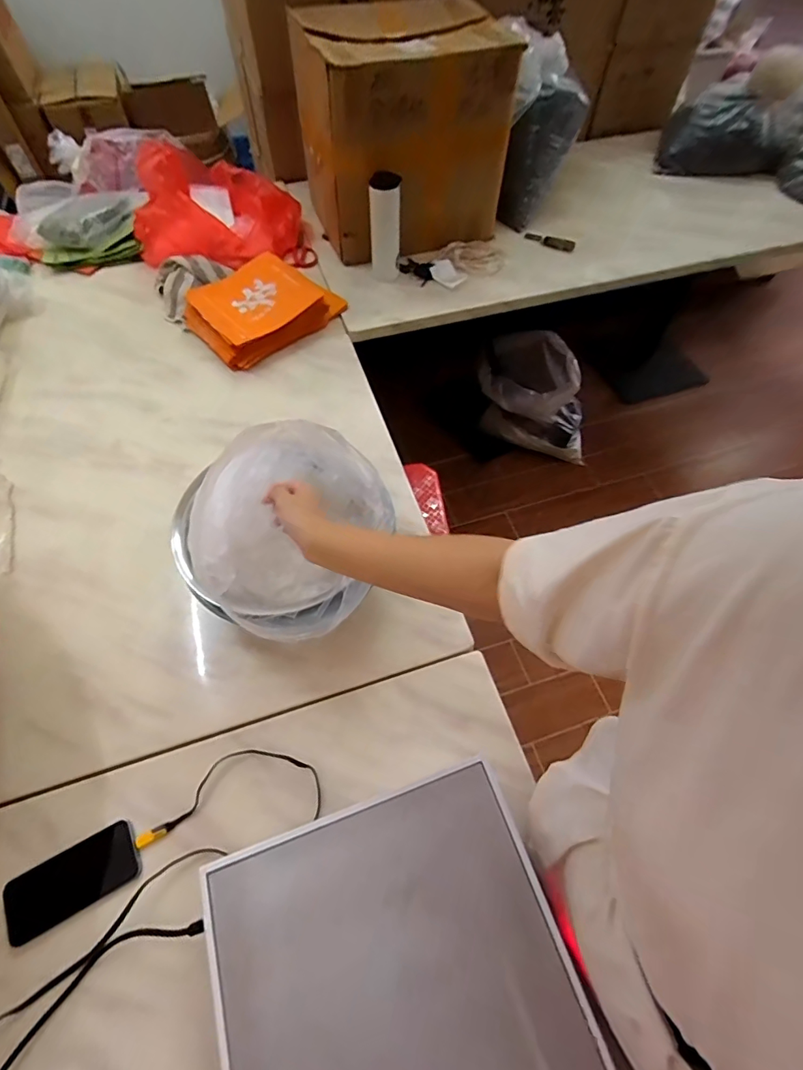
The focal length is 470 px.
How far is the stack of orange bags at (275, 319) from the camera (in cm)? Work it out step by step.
Edges: (184, 321), (346, 303)
Actual size across the line of sight: about 37.9 cm
Size in pixels = sqrt((346 - 184)^2 + (321 - 303)^2) = 163 px
Depth = focal length * actual size / size in pixels = 470 * 37.9 / 163 = 109.3 cm
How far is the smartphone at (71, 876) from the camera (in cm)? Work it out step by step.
Edges: (5, 920), (136, 845)
Actual size across the line of sight: about 18.4 cm
Size in pixels = sqrt((136 - 5)^2 + (920 - 845)^2) = 151 px
Depth = focal length * actual size / size in pixels = 470 * 18.4 / 151 = 57.3 cm
